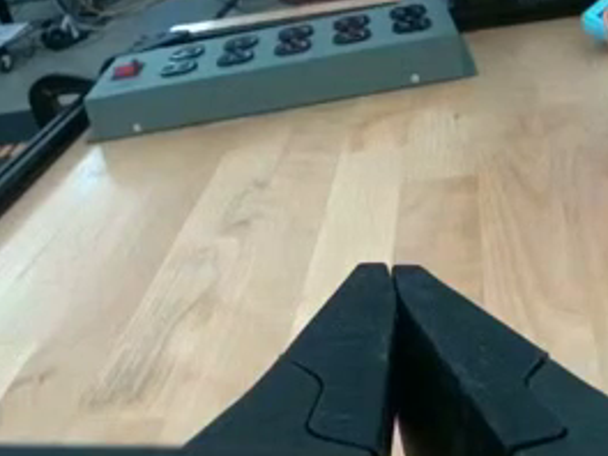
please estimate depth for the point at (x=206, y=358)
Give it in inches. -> 14.6 inches
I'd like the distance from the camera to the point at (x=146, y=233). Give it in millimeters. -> 491 millimeters
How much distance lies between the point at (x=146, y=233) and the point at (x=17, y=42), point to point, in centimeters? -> 412.2 centimeters
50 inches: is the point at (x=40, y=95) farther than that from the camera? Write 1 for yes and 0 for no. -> 0
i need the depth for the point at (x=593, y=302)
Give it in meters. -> 0.343 meters
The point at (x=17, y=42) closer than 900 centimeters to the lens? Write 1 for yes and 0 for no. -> 1
